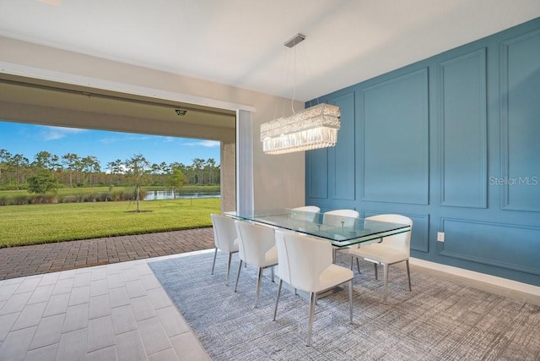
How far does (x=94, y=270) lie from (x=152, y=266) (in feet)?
2.37

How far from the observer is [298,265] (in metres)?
1.73

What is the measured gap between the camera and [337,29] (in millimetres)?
2518

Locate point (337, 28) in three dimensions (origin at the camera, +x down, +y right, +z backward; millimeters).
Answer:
(-1595, 704, -2502)

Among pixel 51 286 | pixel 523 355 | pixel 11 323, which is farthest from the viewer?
pixel 51 286

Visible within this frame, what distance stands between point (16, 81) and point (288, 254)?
14.8 feet

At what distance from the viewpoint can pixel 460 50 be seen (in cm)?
290

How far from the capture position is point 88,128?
4977 millimetres

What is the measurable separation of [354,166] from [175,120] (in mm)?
4373

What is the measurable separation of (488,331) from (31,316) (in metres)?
3.67

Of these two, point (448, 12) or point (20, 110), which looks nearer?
point (448, 12)

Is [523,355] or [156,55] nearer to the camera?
[523,355]

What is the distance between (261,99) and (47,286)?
3.95 m

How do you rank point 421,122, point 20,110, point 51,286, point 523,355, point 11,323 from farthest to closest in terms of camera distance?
point 20,110 > point 421,122 > point 51,286 > point 11,323 > point 523,355

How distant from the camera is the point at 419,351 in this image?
61.4 inches

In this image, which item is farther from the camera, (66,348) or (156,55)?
(156,55)

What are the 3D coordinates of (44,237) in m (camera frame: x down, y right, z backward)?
(1.15, -4.58, -4.84)

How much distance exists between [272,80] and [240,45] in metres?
1.12

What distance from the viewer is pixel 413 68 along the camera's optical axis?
10.9 ft

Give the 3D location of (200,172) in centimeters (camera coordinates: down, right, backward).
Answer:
(-22, -206, -704)

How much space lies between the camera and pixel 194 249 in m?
4.17

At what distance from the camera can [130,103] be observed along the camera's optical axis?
176 inches

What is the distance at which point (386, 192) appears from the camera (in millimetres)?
3678
